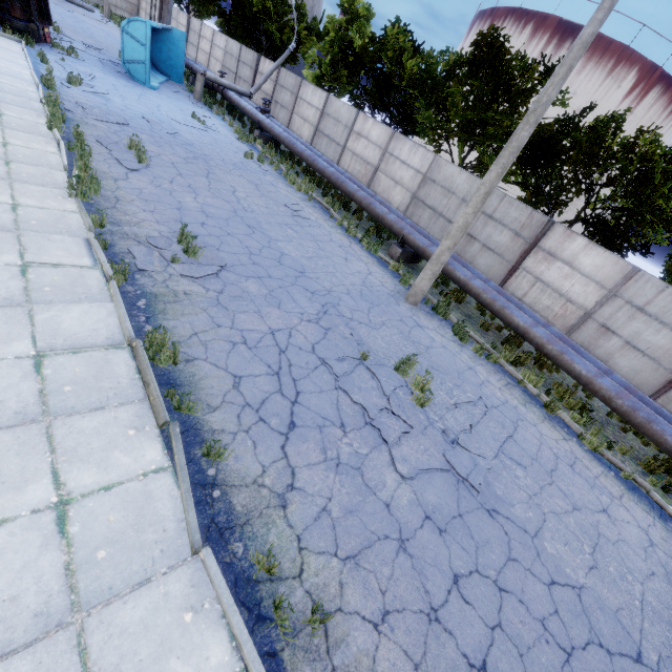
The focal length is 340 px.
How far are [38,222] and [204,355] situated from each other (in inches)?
163

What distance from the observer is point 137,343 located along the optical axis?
4797 millimetres

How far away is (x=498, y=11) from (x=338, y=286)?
312ft

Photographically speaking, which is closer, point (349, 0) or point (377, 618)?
point (377, 618)

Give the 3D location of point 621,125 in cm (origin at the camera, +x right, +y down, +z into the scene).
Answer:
(1108, -818, 1305)

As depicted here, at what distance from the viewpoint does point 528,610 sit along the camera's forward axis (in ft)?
14.2

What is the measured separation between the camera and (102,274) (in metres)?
5.75

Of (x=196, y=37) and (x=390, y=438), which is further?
(x=196, y=37)

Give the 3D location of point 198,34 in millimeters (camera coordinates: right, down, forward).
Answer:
(-12145, -26757, 29781)

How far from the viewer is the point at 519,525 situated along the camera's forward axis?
5375mm

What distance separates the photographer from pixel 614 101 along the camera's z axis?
62.9 meters

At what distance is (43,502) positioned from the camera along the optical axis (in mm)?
3127

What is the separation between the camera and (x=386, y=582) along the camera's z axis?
3867 millimetres

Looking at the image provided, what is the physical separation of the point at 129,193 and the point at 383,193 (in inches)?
470

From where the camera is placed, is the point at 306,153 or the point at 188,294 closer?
the point at 188,294

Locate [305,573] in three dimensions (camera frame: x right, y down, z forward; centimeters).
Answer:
(-33, 254, 358)

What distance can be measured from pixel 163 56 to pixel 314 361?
26.2 meters

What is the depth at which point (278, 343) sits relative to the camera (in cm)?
631

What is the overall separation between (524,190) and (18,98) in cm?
2059

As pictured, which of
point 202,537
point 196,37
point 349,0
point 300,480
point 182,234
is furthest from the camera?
point 196,37

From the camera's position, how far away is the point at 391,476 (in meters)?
5.05

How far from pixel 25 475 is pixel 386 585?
12.9 feet

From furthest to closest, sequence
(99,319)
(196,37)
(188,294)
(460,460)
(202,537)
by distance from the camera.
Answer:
(196,37) > (188,294) > (460,460) > (99,319) > (202,537)
